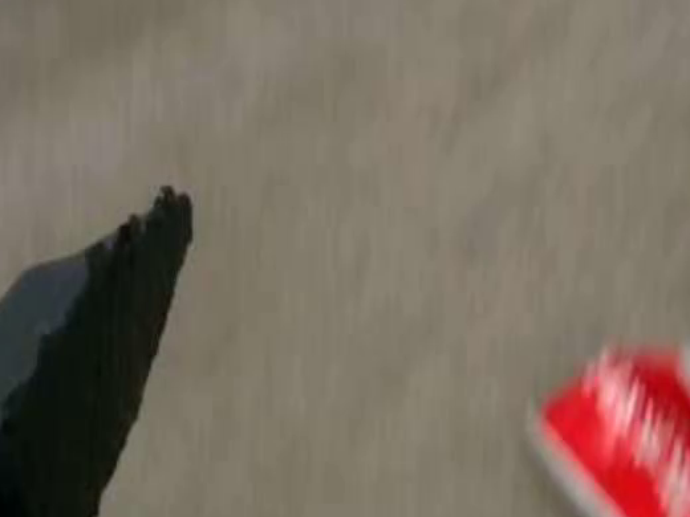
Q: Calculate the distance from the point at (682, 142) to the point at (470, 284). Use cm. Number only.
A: 21.2
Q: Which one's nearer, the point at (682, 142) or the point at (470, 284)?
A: point at (470, 284)
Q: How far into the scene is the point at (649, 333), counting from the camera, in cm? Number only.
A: 38.1
